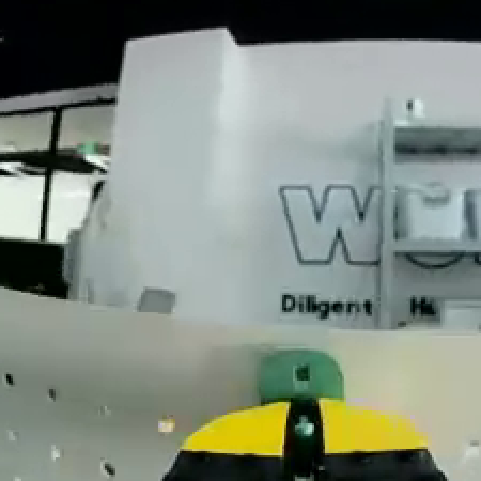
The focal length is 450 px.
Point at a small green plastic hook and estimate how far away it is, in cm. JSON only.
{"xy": [300, 377], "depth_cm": 12.7}
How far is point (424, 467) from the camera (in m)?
0.072
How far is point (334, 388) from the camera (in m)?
0.124
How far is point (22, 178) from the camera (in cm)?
362.7
